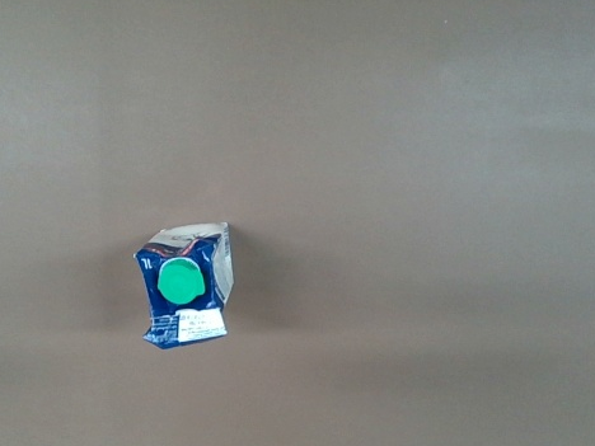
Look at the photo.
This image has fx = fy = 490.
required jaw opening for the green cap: 3.3 cm.
